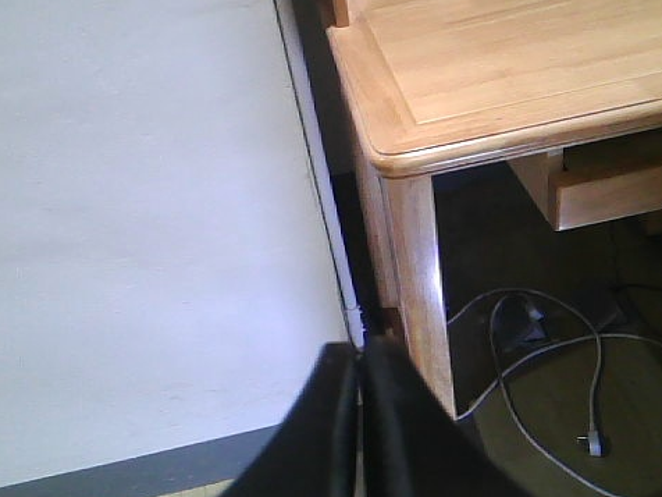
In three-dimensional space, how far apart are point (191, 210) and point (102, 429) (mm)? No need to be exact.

A string stretched from point (191, 210) to point (102, 429) would measure 436mm.

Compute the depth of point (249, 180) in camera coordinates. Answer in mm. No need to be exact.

The photo places point (249, 180) at a depth of 868mm.

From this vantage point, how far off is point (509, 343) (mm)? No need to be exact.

From the viewpoint of this photo, point (509, 343) is 1358mm away.

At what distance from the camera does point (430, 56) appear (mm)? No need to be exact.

The distance between the camera and point (430, 56) comes out to 663mm.

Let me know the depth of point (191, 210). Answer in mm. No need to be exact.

Point (191, 210) sits 884mm from the camera.

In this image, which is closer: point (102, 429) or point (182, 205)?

From the camera's viewpoint, the closer of point (102, 429) and point (182, 205) is point (182, 205).

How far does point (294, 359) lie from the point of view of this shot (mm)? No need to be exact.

Along the camera's viewing axis, point (294, 359) is 1071mm out.

